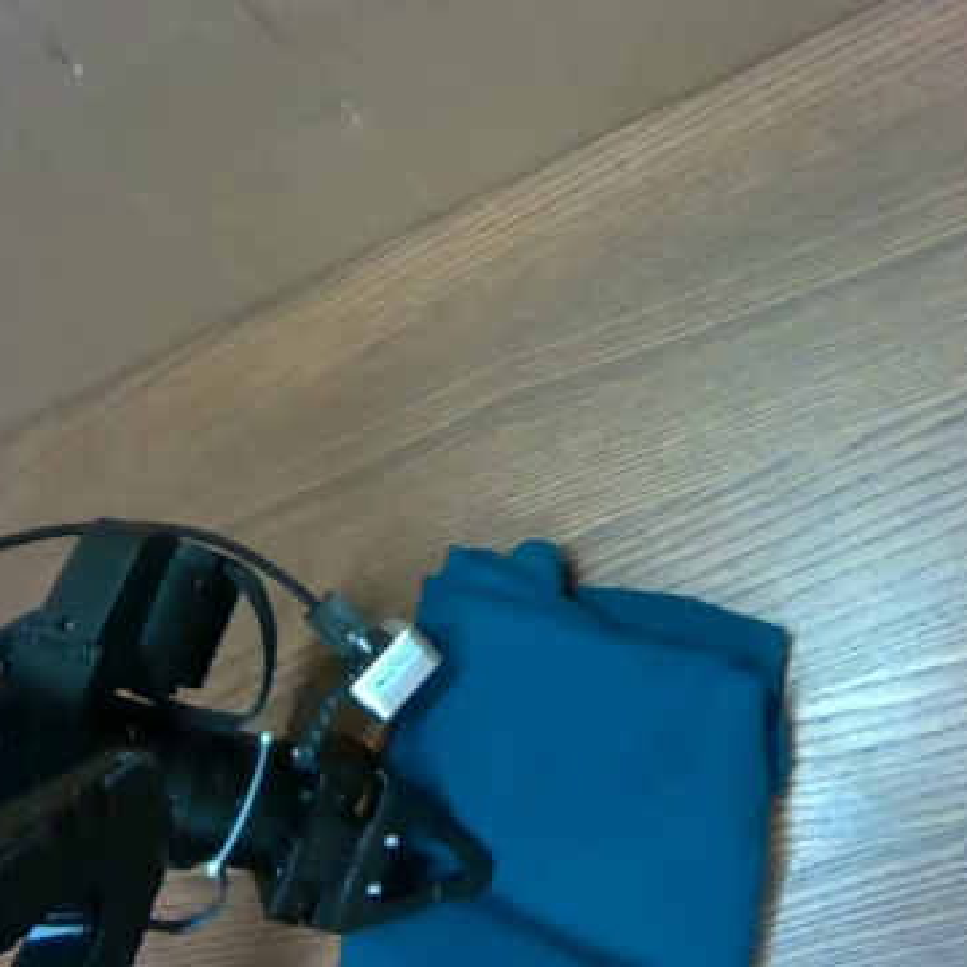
How far off is the small white label seen at (390, 670) from whoever took this picture? Round it. Reply in plain English.
Answer:
It's 41 centimetres away.
Find the left/right offset of the small white label seen at (390, 670) relative to the tips of the gripper. Round it. Reply in plain English.
Answer:
Estimate: 8 centimetres to the left.
